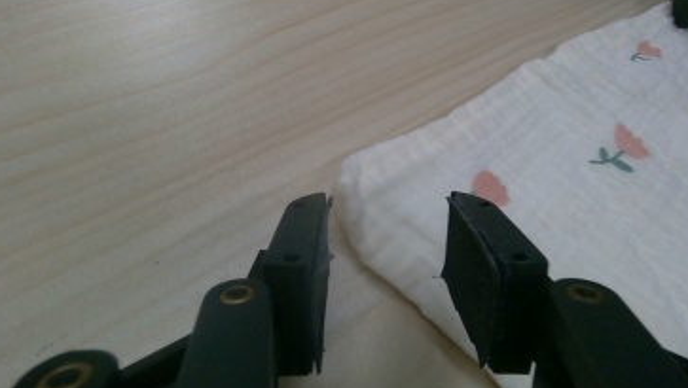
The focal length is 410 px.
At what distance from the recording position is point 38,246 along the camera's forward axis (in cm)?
10.6

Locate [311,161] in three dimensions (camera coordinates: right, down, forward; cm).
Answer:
(-1.1, -1.1, 13.7)

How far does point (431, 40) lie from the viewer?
185 millimetres

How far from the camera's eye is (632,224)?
155 millimetres

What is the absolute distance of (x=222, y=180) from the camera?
0.127m

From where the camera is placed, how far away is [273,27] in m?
0.166

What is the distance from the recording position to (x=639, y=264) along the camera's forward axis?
5.76 inches

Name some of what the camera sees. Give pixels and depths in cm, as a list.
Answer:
- muslin cloth (613, 222): 15.4 cm
- table (139, 97): 13.5 cm

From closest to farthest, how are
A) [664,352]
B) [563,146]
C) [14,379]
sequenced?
[664,352]
[14,379]
[563,146]

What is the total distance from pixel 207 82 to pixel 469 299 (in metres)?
0.113

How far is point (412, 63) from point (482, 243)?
0.115m

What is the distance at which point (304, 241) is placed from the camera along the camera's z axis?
0.079m

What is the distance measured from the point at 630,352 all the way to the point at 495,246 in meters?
0.026

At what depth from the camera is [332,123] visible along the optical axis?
5.80 inches

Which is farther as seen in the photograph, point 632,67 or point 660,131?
point 632,67

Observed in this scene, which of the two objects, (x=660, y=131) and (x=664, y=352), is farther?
(x=660, y=131)

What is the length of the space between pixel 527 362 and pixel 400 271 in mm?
52

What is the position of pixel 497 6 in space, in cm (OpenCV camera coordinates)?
(7.9, -9.6, 21.1)
